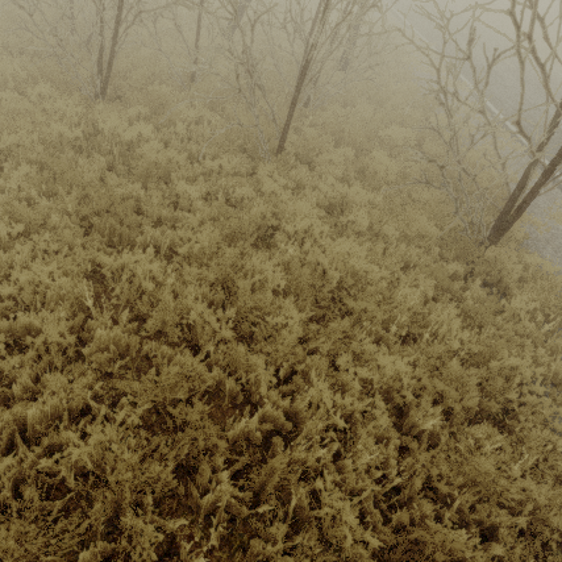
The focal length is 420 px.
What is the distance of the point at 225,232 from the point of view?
5674mm

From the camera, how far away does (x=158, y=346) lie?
4.57m

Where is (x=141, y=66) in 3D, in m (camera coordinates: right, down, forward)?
(-3.11, -4.79, 8.64)

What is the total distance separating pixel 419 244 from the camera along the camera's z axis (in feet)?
22.8

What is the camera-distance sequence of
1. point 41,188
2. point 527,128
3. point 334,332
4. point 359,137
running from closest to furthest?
point 334,332, point 41,188, point 359,137, point 527,128

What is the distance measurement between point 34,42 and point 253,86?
5622 millimetres

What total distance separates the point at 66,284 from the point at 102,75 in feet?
16.6

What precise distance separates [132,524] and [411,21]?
968 inches

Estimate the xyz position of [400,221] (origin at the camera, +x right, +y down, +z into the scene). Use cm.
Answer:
(194, -102, 693)

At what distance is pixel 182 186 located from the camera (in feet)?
20.3

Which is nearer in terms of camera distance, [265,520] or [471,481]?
[265,520]

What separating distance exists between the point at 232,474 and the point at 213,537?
620 mm

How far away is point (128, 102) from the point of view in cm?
766

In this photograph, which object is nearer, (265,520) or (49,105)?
(265,520)

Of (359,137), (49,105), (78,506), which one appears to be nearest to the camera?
(78,506)

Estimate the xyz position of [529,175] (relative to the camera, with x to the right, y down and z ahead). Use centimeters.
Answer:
(362, -158, 621)

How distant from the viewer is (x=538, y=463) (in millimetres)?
4717

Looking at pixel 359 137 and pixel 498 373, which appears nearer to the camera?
pixel 498 373

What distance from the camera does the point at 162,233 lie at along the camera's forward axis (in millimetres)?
5735

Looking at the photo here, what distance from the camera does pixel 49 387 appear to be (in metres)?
3.80

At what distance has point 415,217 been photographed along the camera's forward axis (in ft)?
22.7

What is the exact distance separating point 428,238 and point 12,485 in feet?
20.2
